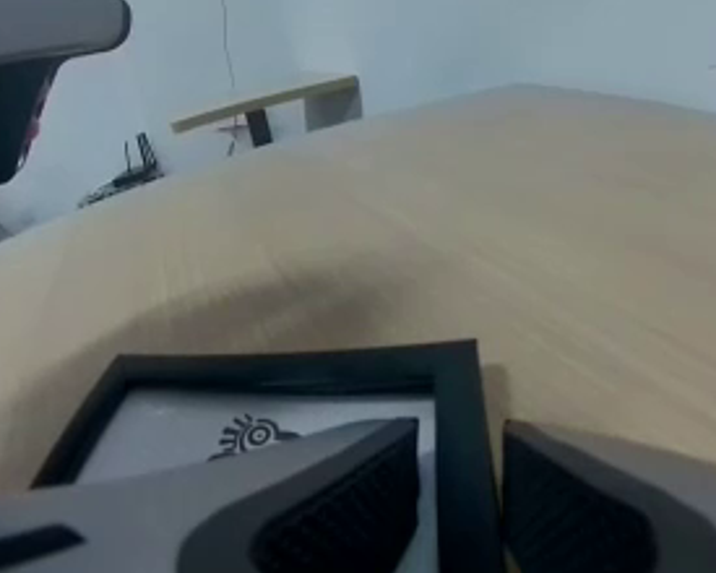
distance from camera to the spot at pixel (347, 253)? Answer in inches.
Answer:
8.9 inches
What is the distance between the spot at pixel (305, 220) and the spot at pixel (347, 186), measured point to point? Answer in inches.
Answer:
2.1 inches
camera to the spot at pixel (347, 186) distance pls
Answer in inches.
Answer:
12.0 inches
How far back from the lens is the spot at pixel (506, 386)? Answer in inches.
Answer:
5.2 inches
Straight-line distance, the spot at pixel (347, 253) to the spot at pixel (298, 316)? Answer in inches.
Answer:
2.0 inches
